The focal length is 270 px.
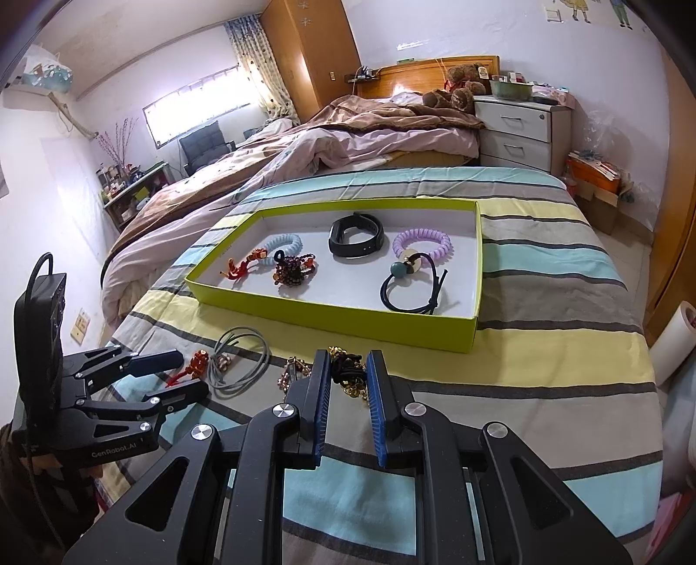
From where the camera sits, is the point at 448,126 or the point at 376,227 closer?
the point at 376,227

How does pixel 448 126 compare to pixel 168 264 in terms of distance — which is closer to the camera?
pixel 168 264

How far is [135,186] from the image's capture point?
1.825 metres

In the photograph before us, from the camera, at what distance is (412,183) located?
361mm

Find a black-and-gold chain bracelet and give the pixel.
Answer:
(349, 375)

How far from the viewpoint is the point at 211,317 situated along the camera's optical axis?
247 millimetres

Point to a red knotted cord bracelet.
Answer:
(191, 367)

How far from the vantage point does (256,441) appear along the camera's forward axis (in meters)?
0.064

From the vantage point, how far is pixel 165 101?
1.768 m

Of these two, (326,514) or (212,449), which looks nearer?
(212,449)

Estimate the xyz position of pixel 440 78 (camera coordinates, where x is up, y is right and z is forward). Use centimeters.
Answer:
(143.1, 63.8, 128.9)

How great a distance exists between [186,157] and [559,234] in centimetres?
292.0

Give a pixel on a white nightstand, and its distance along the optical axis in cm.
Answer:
[522,126], 78.8 cm

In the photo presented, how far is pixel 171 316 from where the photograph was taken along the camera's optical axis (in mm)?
267

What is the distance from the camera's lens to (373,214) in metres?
0.281

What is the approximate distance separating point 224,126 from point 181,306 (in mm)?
2878

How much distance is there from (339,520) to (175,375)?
0.176 meters

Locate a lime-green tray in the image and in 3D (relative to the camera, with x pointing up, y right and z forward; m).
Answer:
(330, 317), at (-0.018, -0.010, 0.181)

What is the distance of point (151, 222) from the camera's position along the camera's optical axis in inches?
29.63

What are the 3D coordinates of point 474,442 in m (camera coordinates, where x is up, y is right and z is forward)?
(-0.046, 0.039, 0.065)

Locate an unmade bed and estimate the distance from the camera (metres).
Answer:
[304,143], 0.757 metres

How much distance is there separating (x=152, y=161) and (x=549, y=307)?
10.338ft
